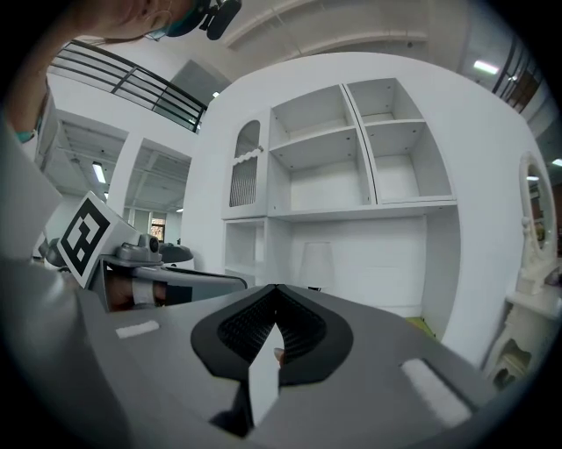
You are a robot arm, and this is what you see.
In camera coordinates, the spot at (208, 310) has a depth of 57 mm.
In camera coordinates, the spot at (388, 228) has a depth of 513 mm.
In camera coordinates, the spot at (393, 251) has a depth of 488 mm.
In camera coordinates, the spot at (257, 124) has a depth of 649 mm.
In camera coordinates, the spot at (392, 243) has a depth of 495 mm.
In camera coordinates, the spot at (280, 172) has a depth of 674 mm.
